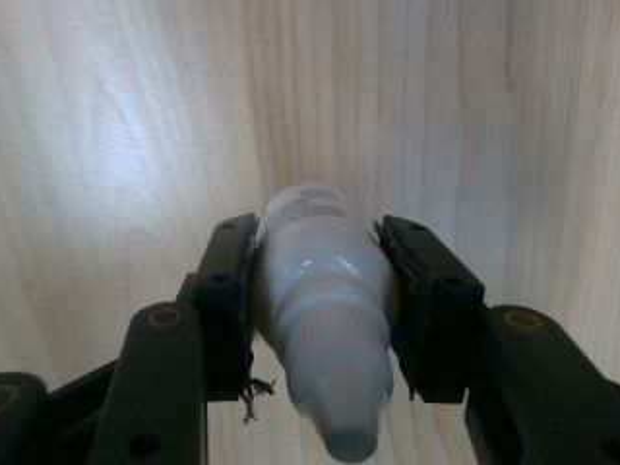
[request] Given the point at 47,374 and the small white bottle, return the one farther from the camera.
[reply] the point at 47,374
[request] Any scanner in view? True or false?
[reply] false
